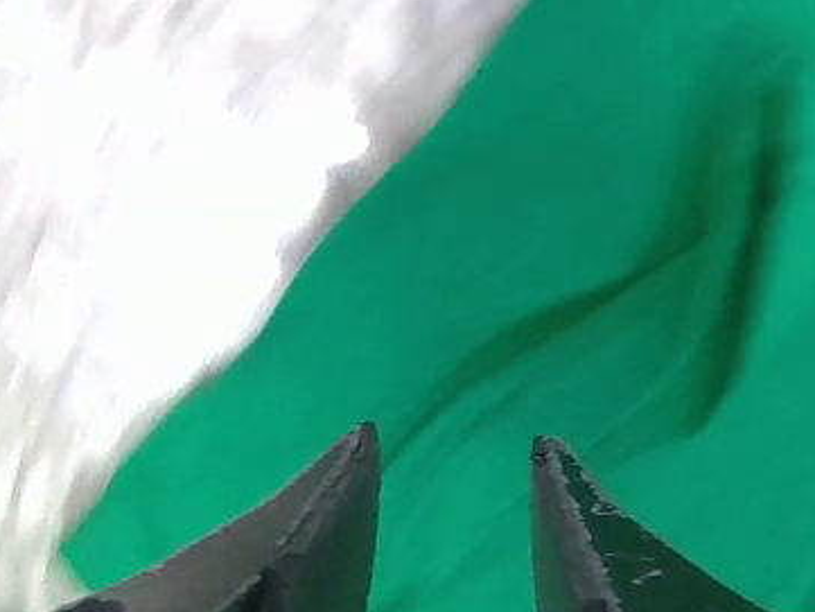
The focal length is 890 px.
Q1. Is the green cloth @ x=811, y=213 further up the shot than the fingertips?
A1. yes

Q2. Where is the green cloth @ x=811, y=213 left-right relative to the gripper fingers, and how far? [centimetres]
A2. right: 8.7

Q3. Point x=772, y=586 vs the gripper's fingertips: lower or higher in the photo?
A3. lower

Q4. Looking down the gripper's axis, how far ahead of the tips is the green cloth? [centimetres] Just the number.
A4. 8.9

